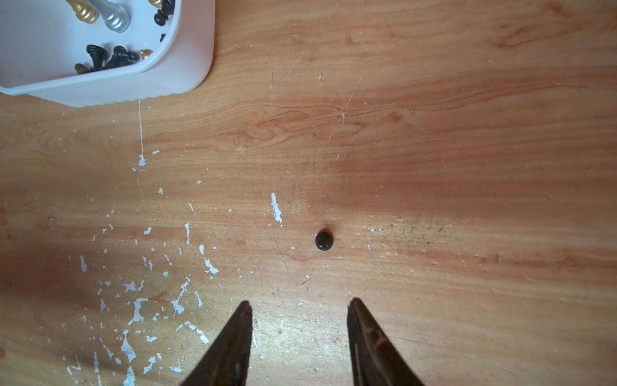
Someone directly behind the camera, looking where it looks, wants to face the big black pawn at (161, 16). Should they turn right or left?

left

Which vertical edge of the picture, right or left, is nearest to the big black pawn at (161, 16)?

left

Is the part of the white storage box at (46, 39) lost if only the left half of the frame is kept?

no

